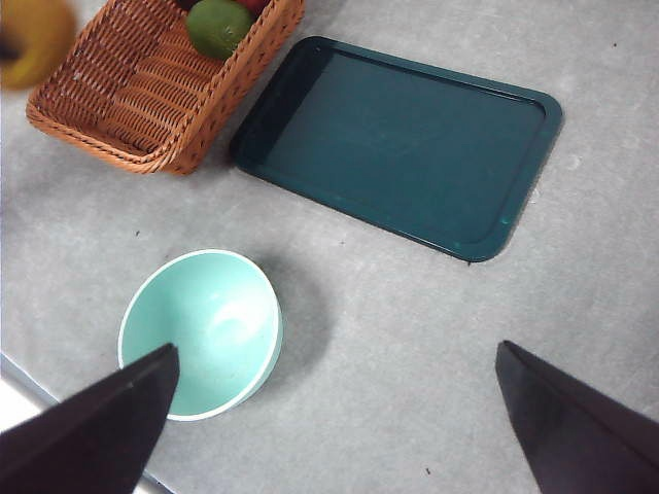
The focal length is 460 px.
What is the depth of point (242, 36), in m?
0.442
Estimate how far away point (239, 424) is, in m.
0.351
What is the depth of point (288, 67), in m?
0.474
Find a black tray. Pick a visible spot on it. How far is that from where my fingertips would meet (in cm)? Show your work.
Where the fingertips would meet: pixel (341, 357), depth ≈ 12.3 cm
Black tray: pixel (396, 144), depth ≈ 41.1 cm
Ahead = object depth − fingertip depth = 41.1 − 12.3 = 28.8 cm
Right of the fingertips ≈ 5.1 cm
Down from the fingertips ≈ -11.9 cm
Distance = √(ahead² + right² + down²) = √(28.8² + 5.1² + (-11.9)²) = 31.6 cm
